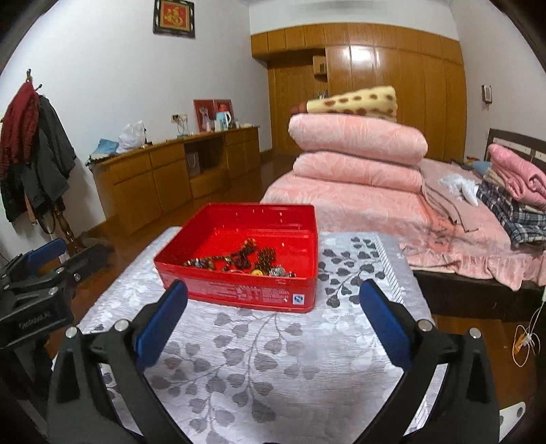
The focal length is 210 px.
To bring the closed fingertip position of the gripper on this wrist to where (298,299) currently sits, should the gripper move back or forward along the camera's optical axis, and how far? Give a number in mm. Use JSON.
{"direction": "forward", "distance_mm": 132}

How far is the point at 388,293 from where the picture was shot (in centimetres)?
28.5

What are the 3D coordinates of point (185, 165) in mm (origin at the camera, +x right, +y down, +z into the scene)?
(-814, -537, 1764)

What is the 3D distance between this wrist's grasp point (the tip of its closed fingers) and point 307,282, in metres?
0.13

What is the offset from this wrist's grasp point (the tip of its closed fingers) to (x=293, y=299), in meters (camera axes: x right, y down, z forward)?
(0.025, 0.061, 0.133)

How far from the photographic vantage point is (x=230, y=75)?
8.366ft

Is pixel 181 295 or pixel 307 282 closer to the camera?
pixel 181 295

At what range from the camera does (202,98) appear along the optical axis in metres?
2.23

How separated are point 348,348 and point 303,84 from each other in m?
4.00

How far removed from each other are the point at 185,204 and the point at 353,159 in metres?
1.57

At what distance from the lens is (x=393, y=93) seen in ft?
2.30

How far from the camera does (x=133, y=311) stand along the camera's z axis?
266mm

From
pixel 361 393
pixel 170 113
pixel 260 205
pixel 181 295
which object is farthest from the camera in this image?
pixel 170 113

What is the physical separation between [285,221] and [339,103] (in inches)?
27.78

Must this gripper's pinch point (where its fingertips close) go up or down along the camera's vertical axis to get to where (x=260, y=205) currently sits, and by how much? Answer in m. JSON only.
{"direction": "up", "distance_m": 0.077}

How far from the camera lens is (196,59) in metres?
1.91

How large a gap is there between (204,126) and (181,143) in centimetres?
92.1

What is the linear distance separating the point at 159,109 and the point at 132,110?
344 millimetres

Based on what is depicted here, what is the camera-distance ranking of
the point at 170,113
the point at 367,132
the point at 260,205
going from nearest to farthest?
the point at 260,205
the point at 367,132
the point at 170,113

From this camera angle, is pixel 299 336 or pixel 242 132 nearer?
pixel 299 336

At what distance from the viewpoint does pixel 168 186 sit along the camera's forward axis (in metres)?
1.63

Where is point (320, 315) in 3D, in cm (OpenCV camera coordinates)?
(6.4, 12.7, 26.9)

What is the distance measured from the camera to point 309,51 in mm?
2538

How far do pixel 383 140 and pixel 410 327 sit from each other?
87.9cm

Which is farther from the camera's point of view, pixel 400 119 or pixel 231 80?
pixel 231 80

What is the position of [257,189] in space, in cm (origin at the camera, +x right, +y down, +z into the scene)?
(-17.9, -36.7, 219.7)

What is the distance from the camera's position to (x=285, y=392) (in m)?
0.17
